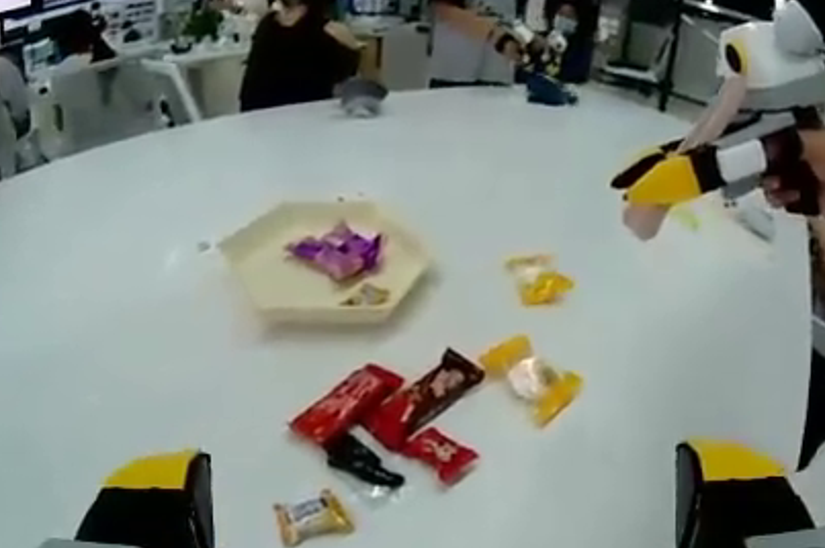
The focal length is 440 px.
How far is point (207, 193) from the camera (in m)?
0.561
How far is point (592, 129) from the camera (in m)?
1.104
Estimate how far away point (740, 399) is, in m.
0.307
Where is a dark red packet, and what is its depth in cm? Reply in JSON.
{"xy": [424, 395], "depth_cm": 29.0}
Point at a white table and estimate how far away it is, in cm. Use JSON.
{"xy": [76, 299], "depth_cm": 33.4}
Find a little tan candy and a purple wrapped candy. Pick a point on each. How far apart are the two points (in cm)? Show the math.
Little tan candy: at (312, 518), depth ≈ 20.4 cm
Purple wrapped candy: at (336, 250), depth ≈ 43.3 cm
Difference in the image plane ≈ 15.4 cm
Depth difference = 43.3 - 20.4 = 22.9 cm
Distance = sqrt(difference in the image plane^2 + depth difference^2) = sqrt(15.4^2 + 22.9^2) = 27.6 cm
